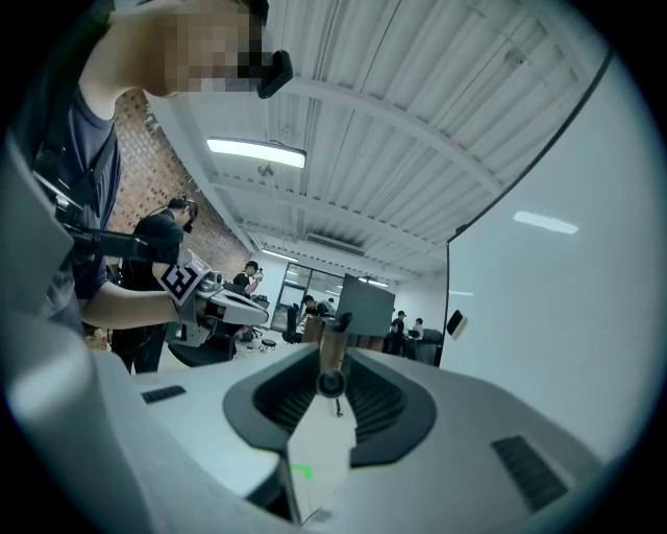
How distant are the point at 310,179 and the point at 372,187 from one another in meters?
0.932

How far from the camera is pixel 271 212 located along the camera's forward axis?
3293mm

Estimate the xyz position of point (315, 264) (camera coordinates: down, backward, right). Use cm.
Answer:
(-4.9, -468.3, -46.6)

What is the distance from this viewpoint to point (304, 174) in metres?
2.112

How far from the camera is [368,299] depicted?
213.7cm

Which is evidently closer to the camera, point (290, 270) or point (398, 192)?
point (398, 192)

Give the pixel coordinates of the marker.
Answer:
[331,366]

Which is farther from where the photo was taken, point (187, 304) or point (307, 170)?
point (307, 170)

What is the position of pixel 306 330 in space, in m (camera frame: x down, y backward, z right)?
(1.022, -2.402, -0.381)

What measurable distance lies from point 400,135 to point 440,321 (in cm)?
421.7

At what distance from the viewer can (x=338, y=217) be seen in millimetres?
2663

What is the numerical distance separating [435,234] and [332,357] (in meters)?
2.886

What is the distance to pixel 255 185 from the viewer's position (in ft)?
7.991

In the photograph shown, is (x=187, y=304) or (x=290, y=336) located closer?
(x=187, y=304)

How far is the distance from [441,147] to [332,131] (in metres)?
1.112

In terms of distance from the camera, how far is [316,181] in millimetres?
2216

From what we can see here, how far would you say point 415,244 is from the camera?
292.9 cm

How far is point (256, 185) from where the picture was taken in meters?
2.439
